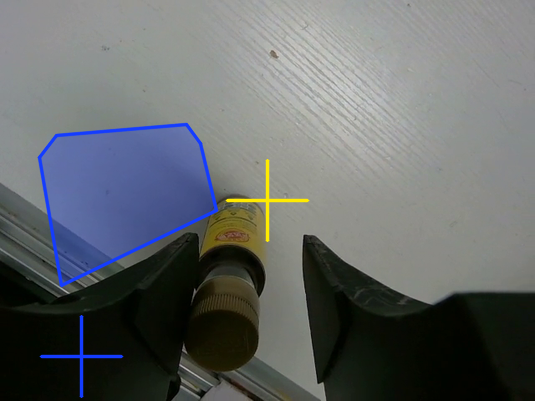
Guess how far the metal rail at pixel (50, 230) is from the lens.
27.7 centimetres

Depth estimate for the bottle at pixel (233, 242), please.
16.6 centimetres

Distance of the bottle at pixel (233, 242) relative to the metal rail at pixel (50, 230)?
19.9 centimetres

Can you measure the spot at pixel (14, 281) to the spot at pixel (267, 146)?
23.6 centimetres

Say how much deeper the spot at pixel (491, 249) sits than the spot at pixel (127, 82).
4.1 centimetres

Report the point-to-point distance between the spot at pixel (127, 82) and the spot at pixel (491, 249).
32.4 centimetres

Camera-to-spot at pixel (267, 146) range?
25.1 centimetres

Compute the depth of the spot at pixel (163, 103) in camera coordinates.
24.2 centimetres

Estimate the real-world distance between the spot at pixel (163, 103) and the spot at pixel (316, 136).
11.7 centimetres

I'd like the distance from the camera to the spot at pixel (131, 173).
25.3 centimetres

